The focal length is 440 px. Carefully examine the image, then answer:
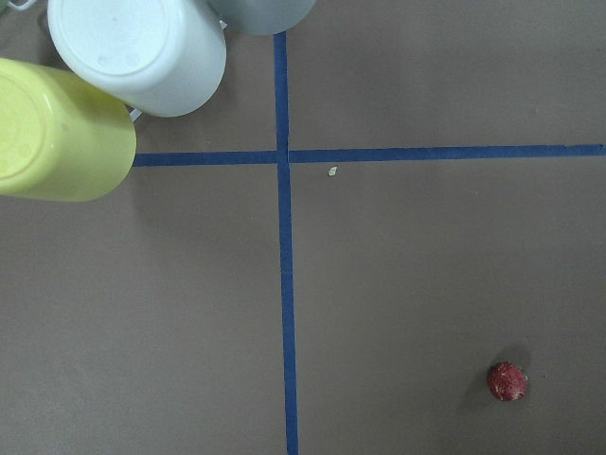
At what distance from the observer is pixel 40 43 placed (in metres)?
0.32

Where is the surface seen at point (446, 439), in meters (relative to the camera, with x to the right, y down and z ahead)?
(0.125, 0.183, 0.385)

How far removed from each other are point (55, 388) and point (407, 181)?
0.33 metres

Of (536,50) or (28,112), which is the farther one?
(536,50)

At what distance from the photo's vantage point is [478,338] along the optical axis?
37.6cm

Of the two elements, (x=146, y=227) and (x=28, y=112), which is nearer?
(x=28, y=112)

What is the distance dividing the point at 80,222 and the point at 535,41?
385 mm

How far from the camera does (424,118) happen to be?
350 millimetres

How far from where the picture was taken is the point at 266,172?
34.6 cm

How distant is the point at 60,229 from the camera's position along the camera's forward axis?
34.0cm

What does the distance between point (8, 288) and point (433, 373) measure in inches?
13.84

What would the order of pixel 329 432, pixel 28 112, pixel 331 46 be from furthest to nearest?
pixel 329 432, pixel 331 46, pixel 28 112

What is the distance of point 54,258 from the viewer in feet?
1.12

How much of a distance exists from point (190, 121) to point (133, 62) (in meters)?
0.15

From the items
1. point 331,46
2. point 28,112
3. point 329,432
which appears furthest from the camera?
point 329,432

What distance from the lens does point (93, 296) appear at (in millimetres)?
347

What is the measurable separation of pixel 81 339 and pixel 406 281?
266 millimetres

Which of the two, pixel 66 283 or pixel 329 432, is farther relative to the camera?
pixel 329 432

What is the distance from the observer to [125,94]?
199 millimetres

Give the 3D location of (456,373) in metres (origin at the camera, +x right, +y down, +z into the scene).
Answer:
(0.132, 0.123, 0.378)

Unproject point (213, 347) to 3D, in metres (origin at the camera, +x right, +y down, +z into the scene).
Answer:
(-0.074, 0.096, 0.360)

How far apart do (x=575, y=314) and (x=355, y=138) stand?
244 mm

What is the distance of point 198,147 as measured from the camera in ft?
1.12
